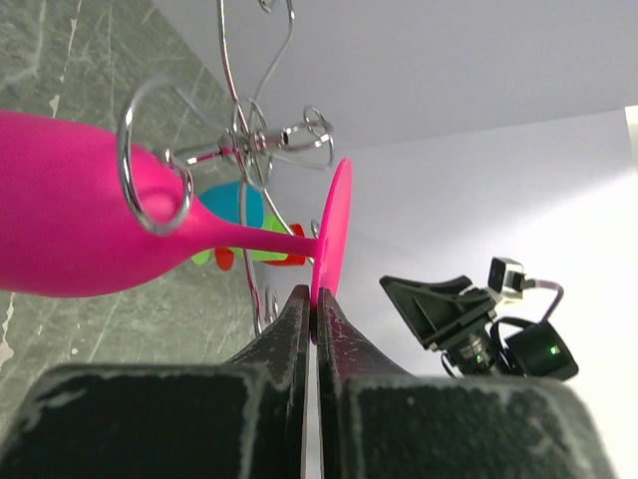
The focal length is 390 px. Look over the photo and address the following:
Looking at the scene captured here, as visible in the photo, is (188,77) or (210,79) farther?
(210,79)

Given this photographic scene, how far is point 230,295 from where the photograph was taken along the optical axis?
823 millimetres

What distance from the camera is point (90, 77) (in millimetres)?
515

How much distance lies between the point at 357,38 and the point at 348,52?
1.44 inches

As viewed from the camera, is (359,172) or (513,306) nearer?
(513,306)

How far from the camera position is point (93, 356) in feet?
1.58

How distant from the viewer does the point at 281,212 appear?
107.0cm

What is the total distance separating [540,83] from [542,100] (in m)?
0.06

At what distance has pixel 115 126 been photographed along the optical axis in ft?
1.81

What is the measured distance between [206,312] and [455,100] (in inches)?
27.26

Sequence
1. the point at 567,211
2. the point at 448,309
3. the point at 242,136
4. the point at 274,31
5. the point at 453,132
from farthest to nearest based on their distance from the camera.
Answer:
the point at 453,132
the point at 567,211
the point at 274,31
the point at 448,309
the point at 242,136

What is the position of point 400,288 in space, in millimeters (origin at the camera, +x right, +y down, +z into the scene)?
(98, 56, 467)

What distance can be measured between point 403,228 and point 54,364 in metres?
0.75

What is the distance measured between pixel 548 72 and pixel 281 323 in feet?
2.91

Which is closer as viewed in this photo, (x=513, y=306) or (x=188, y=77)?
(x=188, y=77)

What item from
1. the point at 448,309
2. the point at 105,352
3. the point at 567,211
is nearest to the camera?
the point at 448,309

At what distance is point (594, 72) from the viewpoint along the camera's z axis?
76.2 centimetres

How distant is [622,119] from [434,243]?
517mm

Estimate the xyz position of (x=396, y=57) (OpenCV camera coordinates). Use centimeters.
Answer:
(15.1, -35.7, 75.0)

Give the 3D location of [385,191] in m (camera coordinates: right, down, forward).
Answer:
(0.173, -0.131, 1.003)

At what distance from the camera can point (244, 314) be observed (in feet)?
2.87

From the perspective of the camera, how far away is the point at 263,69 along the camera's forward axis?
798mm

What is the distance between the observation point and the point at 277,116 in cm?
94.9
